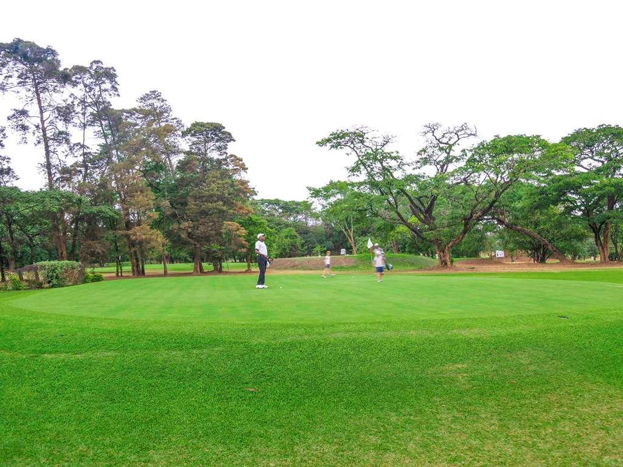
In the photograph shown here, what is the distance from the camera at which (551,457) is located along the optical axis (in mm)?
3576

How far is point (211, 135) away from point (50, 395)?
40.7 m

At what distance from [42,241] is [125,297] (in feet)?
124

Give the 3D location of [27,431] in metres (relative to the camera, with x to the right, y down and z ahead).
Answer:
(-2.95, 2.05, 3.95)

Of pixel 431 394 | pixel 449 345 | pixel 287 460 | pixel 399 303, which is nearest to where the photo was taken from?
pixel 287 460

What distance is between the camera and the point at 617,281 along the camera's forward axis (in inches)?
744

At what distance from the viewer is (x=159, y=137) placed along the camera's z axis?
37.9m

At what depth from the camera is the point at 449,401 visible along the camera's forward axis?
4512 millimetres

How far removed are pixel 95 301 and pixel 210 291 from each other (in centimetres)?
340

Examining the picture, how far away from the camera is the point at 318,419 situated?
4141 mm

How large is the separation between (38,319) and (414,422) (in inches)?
270

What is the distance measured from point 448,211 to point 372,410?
37811 mm

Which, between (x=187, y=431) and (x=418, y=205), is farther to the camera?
(x=418, y=205)

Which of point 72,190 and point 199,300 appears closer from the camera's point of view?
point 199,300

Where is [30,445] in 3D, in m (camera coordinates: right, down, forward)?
(-2.77, 2.09, 3.75)

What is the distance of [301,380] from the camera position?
4.84 metres

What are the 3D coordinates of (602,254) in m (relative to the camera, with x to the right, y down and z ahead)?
(30.57, 2.21, 40.09)

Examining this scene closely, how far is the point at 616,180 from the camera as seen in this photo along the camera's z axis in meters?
32.8

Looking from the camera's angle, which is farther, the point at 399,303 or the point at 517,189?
the point at 517,189

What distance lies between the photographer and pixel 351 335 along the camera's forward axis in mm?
5918

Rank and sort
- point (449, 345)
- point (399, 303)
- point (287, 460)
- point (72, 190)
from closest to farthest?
1. point (287, 460)
2. point (449, 345)
3. point (399, 303)
4. point (72, 190)

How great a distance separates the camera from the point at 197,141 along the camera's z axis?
42.1 metres

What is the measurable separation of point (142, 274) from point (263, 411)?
40.9m
